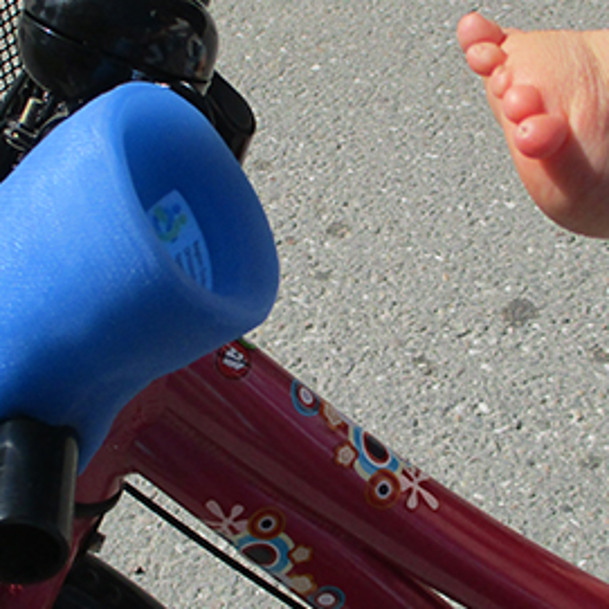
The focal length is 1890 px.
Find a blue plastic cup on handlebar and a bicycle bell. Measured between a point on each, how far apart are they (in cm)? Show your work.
Blue plastic cup on handlebar: at (102, 273), depth: about 53.5 cm
Bicycle bell: at (111, 32), depth: about 61.7 cm
Difference across the image: about 7.5 cm
Depth difference = 61.7 - 53.5 = 8.2 cm
Straight-line distance = sqrt(difference across the image^2 + depth difference^2) = sqrt(7.5^2 + 8.2^2) = 11.1 cm
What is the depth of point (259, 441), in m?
0.743
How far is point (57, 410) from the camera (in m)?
0.567
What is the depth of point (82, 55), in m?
0.618
